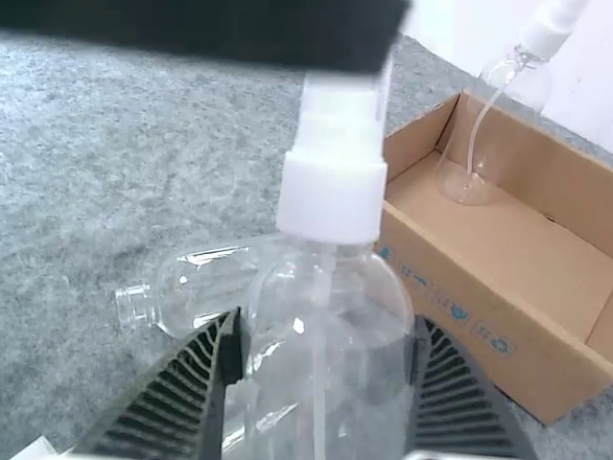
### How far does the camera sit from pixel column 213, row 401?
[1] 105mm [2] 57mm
[1]

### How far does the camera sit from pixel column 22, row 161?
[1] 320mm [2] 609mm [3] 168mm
[1]

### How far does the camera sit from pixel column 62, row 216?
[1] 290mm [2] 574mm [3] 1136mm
[1]

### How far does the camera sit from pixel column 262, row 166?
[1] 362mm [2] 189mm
[1]

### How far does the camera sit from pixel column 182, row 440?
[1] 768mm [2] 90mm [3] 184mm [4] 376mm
[2]

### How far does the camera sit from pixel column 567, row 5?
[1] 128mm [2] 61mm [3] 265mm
[3]

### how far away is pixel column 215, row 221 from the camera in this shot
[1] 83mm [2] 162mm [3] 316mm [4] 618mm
[3]

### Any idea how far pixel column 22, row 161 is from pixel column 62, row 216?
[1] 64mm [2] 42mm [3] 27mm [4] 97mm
[1]

